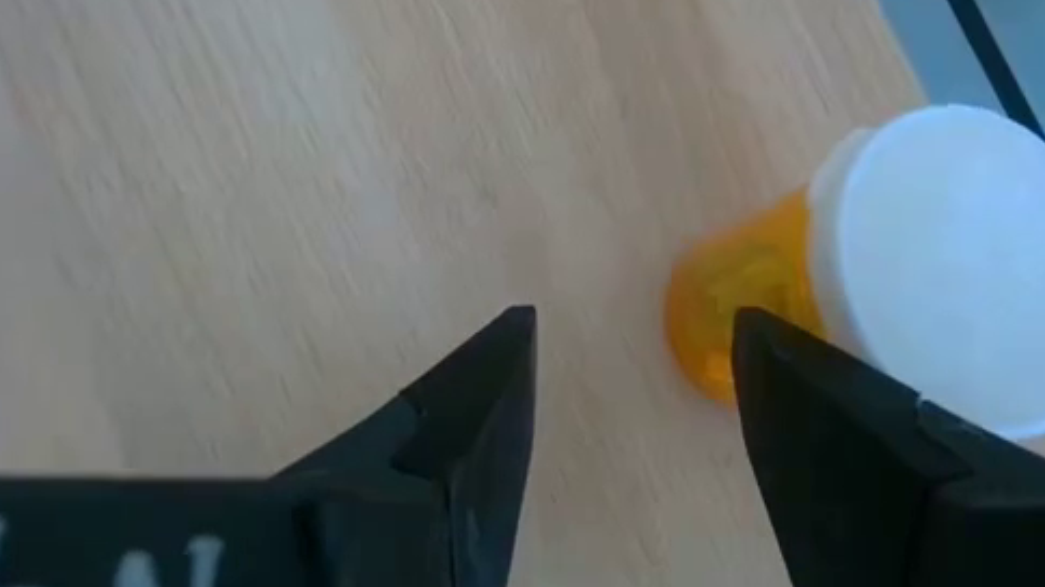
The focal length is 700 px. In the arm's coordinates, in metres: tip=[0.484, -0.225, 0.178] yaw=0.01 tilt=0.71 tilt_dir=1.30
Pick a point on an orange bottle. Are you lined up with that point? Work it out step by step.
Orange bottle: pixel (892, 288)
Spot straight below the gripper: (578, 375)
Offset right in the picture ≈ 0.020 m
Offset up in the picture ≈ 0.004 m
Picture right, in the arm's axes = (cos(yaw), sin(yaw)) = (cos(0.01), sin(0.01)) = (1.000, 0.010)
Picture up, in the arm's axes = (-sin(yaw), cos(yaw)) = (-0.010, 1.000)
Move = offset right × picture right + offset up × picture up = 0.020 × (1.000, 0.010) + 0.004 × (-0.010, 1.000) = (0.020, 0.004) m
Target = tip + move = (0.484, -0.225) + (0.020, 0.004) = (0.504, -0.221) m
Distance to move = √(0.020² + 0.004²) = 0.02040 m
Lined up (within 0.02 m)? 0.02040 ≥ 0.02, so no
